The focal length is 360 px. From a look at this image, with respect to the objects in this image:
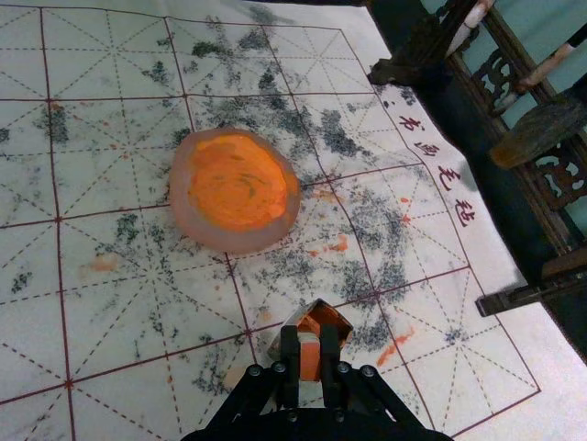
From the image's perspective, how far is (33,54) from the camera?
0.909 ft

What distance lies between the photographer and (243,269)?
245mm

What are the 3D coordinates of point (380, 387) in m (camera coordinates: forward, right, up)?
(0.124, 0.031, -0.058)

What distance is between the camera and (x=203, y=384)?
206 mm

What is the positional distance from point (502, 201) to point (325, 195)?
184mm

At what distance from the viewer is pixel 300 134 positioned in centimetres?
31.9

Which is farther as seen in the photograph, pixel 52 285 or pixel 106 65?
pixel 106 65

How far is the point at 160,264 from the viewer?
231mm

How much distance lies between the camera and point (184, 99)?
30.0 centimetres

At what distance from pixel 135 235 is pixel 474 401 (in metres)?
0.255

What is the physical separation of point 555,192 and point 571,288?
2.84 inches

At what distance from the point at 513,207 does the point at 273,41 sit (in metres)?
0.290

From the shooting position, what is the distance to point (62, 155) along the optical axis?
246mm

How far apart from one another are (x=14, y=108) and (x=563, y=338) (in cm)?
45.3

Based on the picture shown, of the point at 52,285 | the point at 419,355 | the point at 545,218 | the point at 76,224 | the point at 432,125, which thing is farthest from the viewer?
the point at 432,125

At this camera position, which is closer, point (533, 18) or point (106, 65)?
point (106, 65)

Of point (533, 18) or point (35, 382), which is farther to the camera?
point (533, 18)

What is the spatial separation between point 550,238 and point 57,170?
1.178 feet

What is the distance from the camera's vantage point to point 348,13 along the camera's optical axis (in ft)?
1.420

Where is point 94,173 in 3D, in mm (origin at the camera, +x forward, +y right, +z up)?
(247, -136, 33)

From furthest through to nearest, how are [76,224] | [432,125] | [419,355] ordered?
[432,125]
[419,355]
[76,224]

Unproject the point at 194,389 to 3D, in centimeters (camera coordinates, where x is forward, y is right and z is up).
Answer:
(20.4, -5.5, -9.6)

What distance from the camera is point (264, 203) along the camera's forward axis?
0.846 ft
